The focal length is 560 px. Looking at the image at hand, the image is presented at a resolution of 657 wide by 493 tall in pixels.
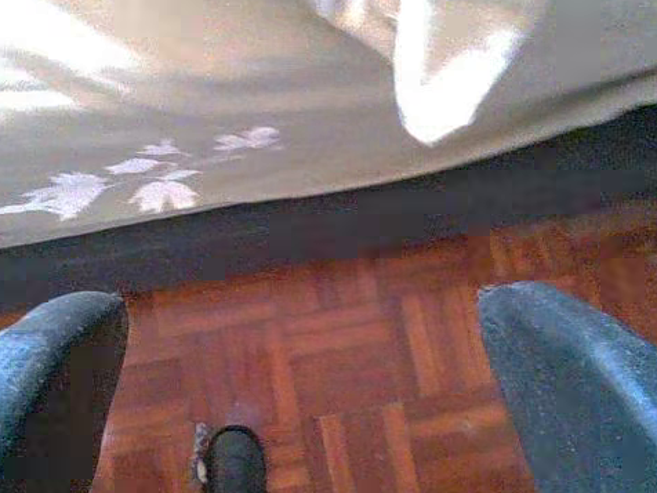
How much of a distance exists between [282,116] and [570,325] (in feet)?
0.882

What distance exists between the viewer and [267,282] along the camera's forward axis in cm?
71.1

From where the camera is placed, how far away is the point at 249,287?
27.76 inches

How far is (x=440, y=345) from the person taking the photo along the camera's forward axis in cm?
71.3

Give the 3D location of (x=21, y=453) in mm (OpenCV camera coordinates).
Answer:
(-35, 23, 59)

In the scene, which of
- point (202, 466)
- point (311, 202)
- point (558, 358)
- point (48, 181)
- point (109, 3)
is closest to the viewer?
point (558, 358)

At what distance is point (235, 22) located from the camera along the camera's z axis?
0.875ft

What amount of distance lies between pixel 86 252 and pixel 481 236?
1.654 ft

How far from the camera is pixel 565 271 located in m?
0.774

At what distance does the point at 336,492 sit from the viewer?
672 millimetres

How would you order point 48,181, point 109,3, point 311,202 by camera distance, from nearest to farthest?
point 109,3 < point 48,181 < point 311,202

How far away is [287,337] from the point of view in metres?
0.696

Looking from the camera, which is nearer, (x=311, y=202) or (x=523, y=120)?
(x=523, y=120)

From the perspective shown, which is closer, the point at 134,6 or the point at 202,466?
the point at 134,6

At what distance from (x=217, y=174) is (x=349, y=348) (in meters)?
0.380

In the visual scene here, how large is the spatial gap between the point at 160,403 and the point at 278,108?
47.2 centimetres

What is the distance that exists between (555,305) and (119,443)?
68.0 centimetres

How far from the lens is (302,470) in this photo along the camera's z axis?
67.3 centimetres

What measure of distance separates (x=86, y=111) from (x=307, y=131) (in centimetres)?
12.8

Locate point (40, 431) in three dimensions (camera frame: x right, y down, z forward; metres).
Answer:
(-0.034, 0.022, 0.063)

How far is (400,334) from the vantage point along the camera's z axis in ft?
2.324

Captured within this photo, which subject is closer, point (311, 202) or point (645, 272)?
point (311, 202)

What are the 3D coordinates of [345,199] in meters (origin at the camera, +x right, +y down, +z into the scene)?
(0.013, -0.038, 0.462)
